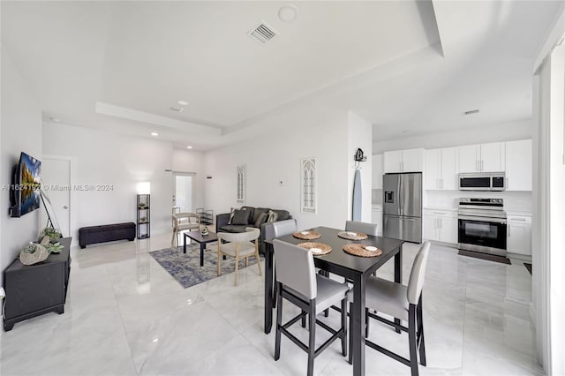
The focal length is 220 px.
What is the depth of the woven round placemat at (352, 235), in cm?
246.9
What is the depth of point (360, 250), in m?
1.921
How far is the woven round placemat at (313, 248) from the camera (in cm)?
204.8
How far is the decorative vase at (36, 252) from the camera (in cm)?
233.6
